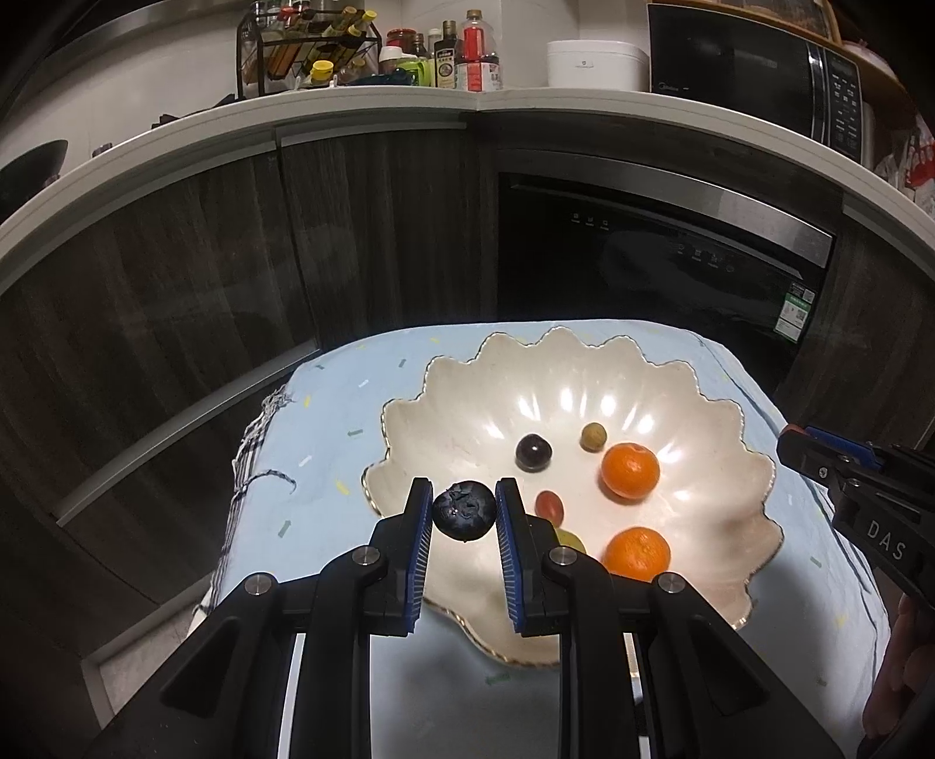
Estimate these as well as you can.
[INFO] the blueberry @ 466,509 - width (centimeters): 2.1
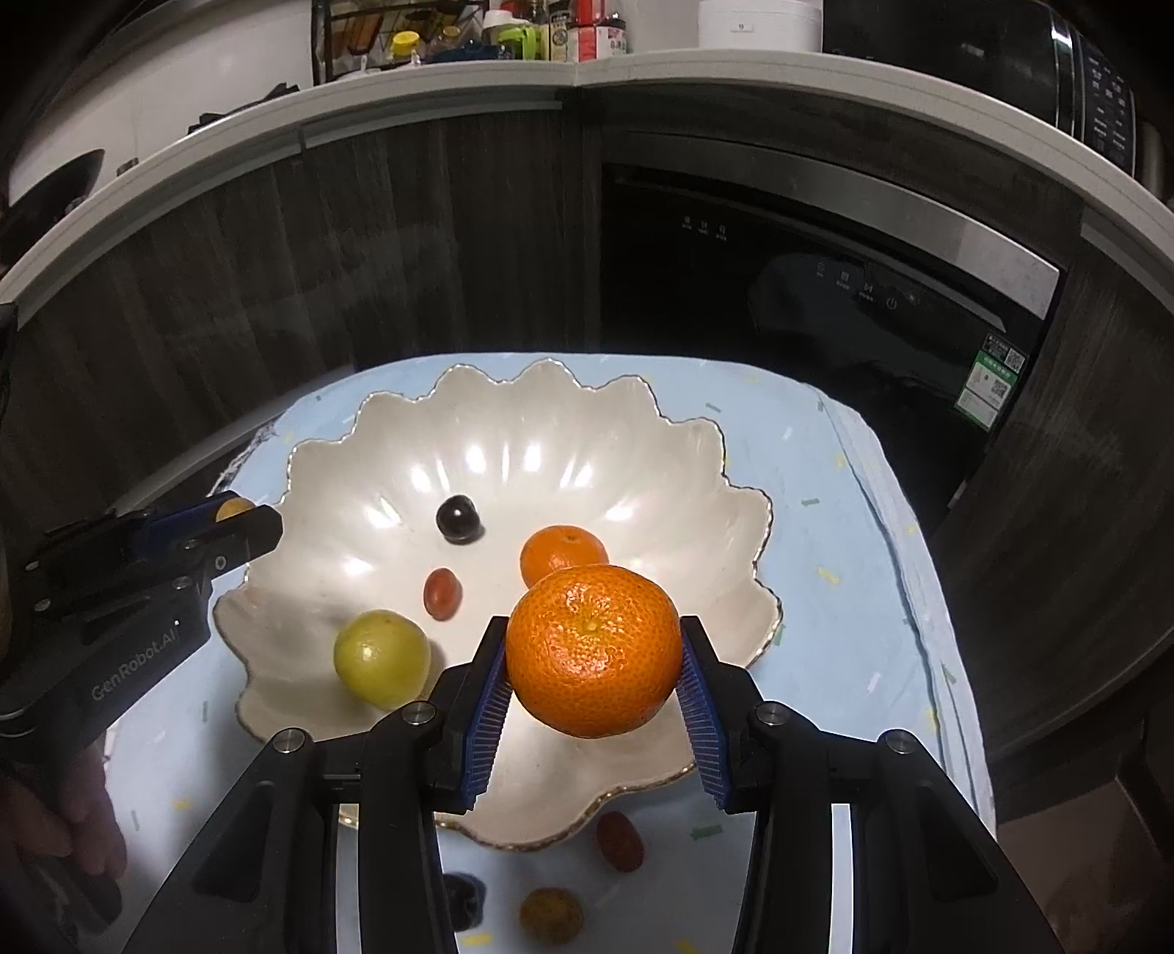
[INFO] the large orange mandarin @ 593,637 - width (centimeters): 4.0
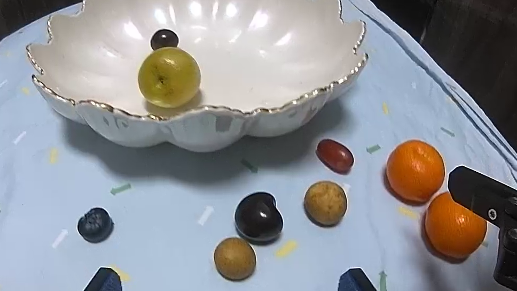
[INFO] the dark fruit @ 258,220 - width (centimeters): 2.6
